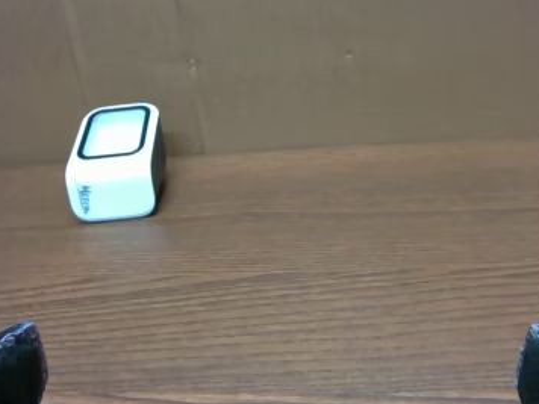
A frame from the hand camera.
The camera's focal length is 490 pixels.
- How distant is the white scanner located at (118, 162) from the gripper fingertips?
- roughly 43.7 cm
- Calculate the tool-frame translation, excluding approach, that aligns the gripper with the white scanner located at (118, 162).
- 16.5 cm left, 12.8 cm down
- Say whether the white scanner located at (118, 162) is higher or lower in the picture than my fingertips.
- higher
